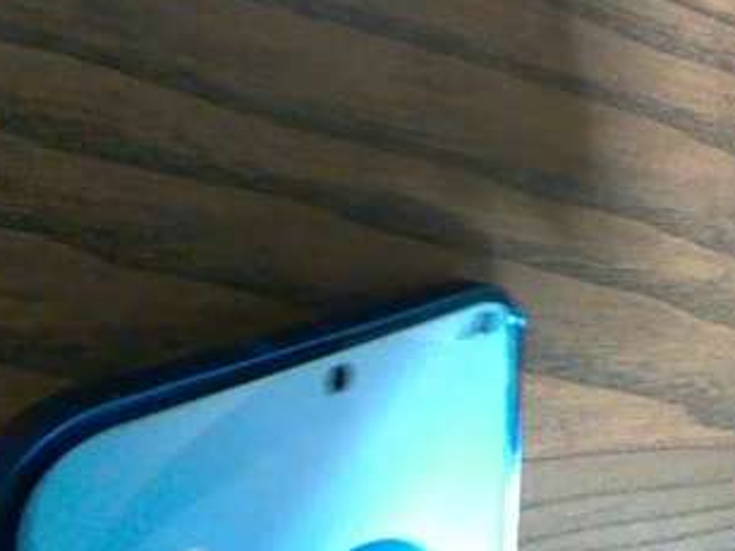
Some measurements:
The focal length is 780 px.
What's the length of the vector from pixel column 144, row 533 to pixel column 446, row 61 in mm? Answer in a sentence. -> The vector from pixel column 144, row 533 to pixel column 446, row 61 has a length of 70 millimetres.
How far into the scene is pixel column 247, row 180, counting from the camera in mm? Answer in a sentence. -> The distance between the lens and pixel column 247, row 180 is 100 millimetres.
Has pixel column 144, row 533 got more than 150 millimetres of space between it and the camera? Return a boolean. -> False
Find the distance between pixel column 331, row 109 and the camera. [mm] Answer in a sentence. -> Pixel column 331, row 109 has a depth from the camera of 103 millimetres.
